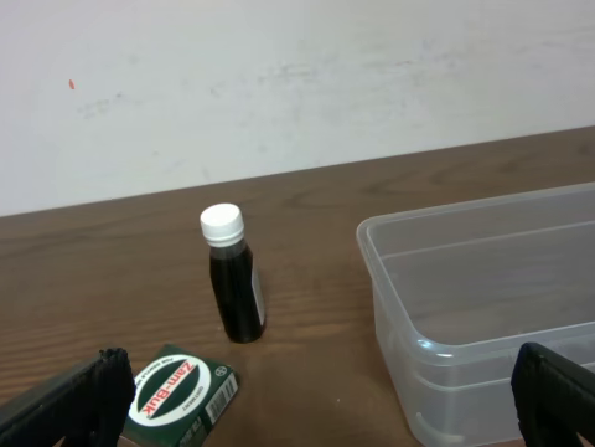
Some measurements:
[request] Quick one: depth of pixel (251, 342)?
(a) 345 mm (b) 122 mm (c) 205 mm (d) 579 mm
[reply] (a)
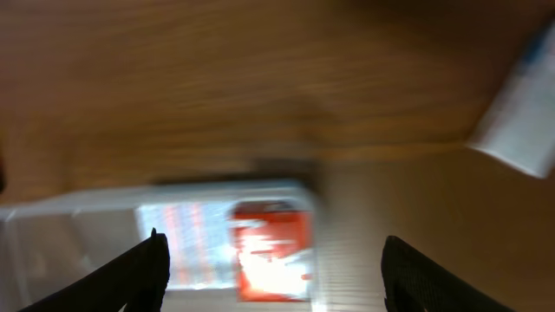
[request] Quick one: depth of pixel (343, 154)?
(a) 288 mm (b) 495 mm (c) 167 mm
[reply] (a)
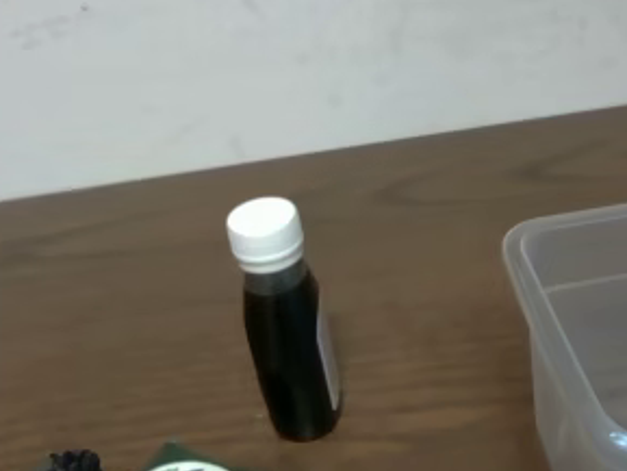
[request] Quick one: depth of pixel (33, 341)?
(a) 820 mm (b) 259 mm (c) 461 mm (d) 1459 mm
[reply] (c)
